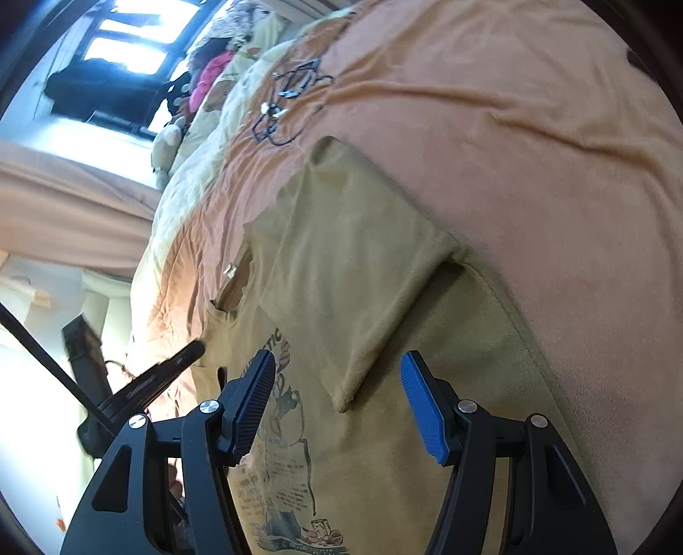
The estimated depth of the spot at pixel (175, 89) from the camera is 1131 mm.
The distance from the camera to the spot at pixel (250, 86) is 520 mm.
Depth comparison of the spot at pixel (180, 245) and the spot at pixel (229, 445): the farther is the spot at pixel (180, 245).
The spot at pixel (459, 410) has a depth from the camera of 78 mm.
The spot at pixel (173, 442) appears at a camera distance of 64 mm.
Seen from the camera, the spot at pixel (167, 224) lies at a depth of 756 mm.
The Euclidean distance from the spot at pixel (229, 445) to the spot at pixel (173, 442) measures 20 mm.
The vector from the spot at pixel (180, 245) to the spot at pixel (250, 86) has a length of 489 mm.
